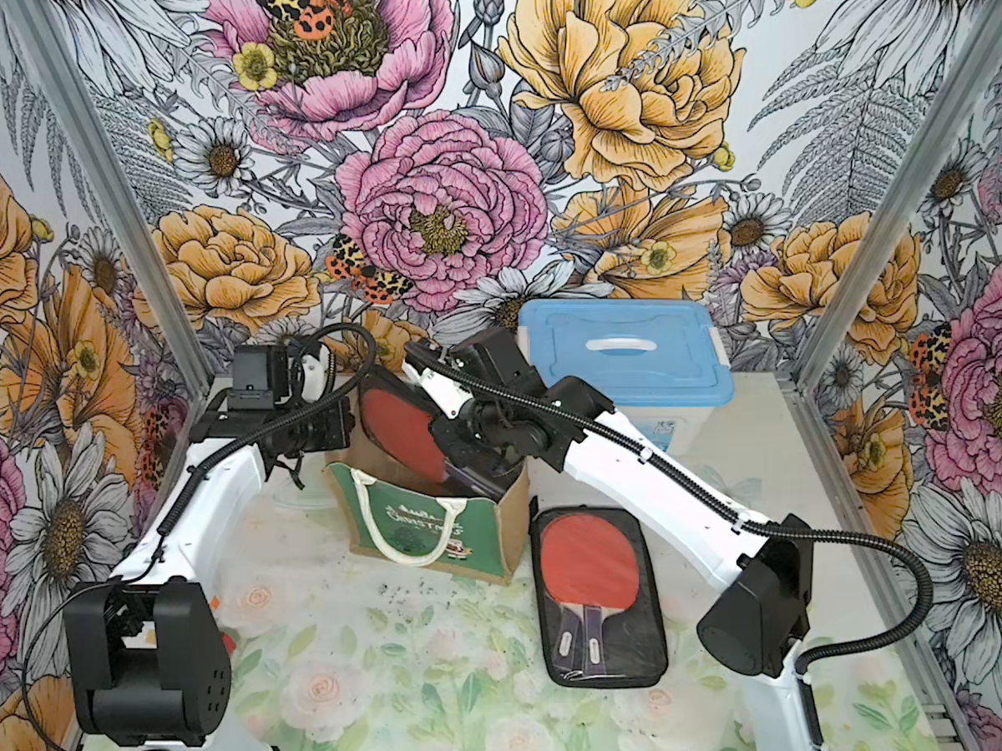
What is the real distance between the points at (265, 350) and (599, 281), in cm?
65.1
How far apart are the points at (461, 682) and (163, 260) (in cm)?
83.9
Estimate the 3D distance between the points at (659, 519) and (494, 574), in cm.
42.4
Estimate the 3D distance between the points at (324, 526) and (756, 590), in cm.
70.4
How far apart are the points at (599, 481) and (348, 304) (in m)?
0.729
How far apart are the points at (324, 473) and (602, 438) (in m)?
0.393
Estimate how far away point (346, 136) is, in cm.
92.9
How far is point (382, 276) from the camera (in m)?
1.120
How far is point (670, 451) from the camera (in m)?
1.091
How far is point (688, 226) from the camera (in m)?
1.033
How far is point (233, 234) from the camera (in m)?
1.044
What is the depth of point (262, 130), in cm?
92.0
